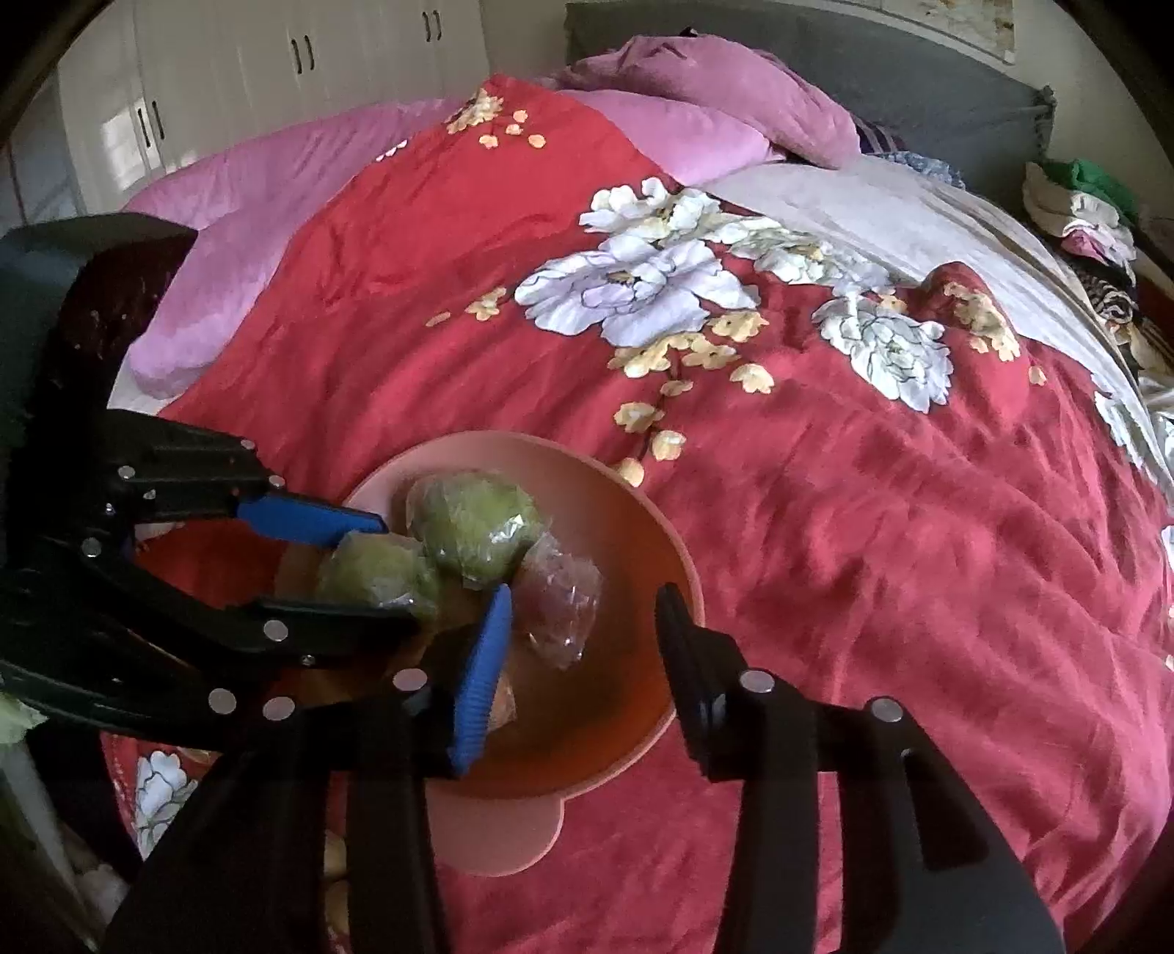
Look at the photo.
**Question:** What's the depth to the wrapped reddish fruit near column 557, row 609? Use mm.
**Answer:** Roughly 137 mm.

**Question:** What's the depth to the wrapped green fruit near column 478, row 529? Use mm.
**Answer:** Roughly 147 mm.

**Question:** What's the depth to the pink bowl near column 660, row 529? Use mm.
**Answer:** Roughly 151 mm.

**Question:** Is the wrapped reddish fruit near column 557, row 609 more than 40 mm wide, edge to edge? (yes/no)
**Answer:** No.

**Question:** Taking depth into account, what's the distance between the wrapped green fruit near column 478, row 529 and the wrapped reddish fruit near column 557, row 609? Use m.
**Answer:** Roughly 0.037 m.

